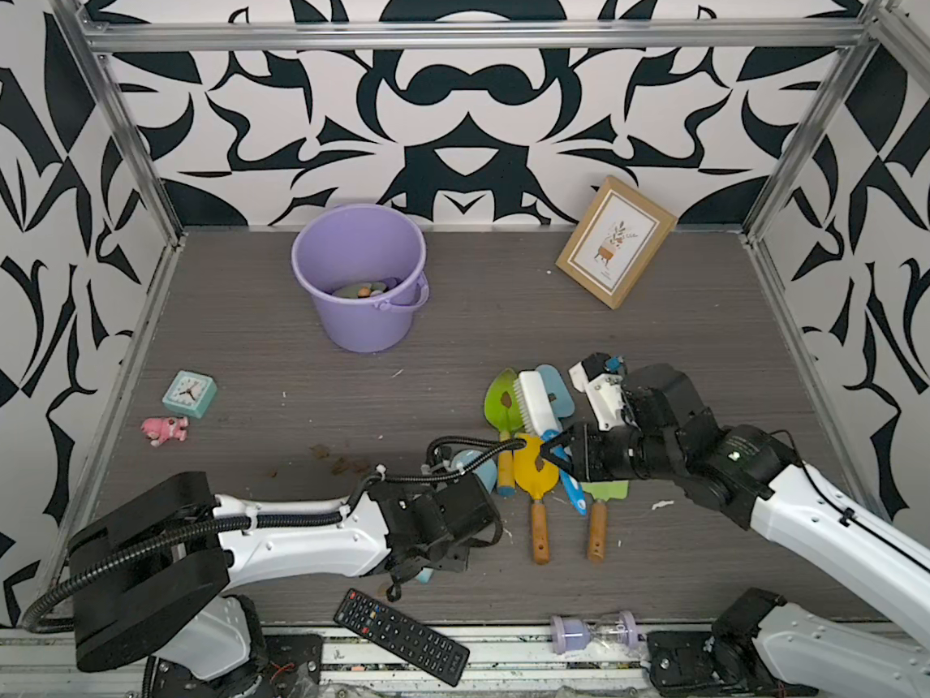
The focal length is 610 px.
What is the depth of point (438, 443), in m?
0.766
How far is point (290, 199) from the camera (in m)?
1.213
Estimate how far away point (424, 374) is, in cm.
102.8
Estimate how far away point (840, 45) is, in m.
0.953
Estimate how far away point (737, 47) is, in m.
0.983
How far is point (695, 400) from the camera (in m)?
0.606
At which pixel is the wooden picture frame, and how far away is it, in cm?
(616, 236), 109.2 cm
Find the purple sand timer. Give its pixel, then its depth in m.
(566, 633), 0.749 m
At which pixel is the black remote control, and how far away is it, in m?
(435, 654), 0.747 m
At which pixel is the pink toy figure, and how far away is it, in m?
(157, 432), 0.931 m
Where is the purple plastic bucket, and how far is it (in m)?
(364, 276), 1.117 m
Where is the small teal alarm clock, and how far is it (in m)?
(193, 394), 0.973 m
